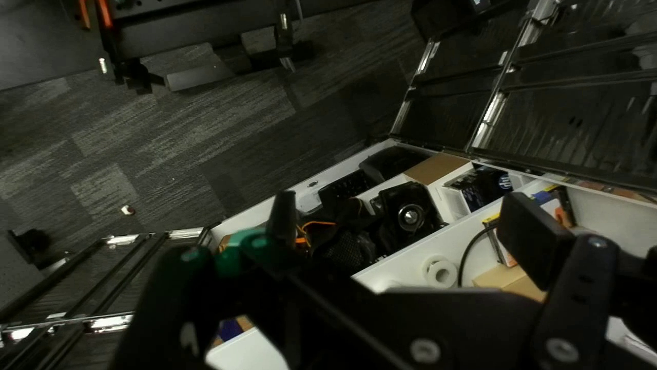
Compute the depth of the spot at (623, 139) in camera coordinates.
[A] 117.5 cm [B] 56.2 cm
B

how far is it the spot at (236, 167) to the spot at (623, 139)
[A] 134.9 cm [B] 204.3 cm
A

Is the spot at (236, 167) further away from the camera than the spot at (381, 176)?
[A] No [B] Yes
B

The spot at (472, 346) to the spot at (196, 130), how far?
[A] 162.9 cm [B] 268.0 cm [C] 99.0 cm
A

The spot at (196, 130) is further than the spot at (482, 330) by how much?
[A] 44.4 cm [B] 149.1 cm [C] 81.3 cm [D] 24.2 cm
B

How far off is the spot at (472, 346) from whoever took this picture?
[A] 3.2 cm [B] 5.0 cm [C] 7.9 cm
C

